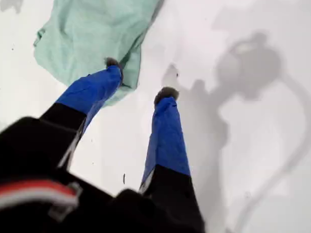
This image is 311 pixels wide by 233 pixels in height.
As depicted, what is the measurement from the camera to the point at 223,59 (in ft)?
0.865

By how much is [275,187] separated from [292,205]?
0.023 m

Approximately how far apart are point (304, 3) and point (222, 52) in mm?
81

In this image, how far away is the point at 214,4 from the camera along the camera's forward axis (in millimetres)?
258

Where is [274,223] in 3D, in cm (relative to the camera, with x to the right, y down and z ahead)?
(12.6, 11.3, 26.5)

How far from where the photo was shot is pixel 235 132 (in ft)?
0.888

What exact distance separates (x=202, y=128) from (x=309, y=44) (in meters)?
0.131

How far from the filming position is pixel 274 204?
10.32 inches

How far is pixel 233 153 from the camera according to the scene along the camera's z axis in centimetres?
27.6

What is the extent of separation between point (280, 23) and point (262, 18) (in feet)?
0.055

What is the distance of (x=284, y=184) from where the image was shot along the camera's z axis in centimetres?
25.4

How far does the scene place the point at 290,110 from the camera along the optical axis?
0.785ft

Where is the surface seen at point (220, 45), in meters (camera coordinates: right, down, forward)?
(0.068, -0.075, 0.263)

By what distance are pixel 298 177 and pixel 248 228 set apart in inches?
3.23

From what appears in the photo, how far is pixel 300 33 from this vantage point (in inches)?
8.82

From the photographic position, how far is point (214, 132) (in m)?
0.284

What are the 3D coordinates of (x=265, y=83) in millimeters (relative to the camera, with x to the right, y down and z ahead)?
(109, -33, 247)

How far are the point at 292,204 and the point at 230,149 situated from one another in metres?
0.079
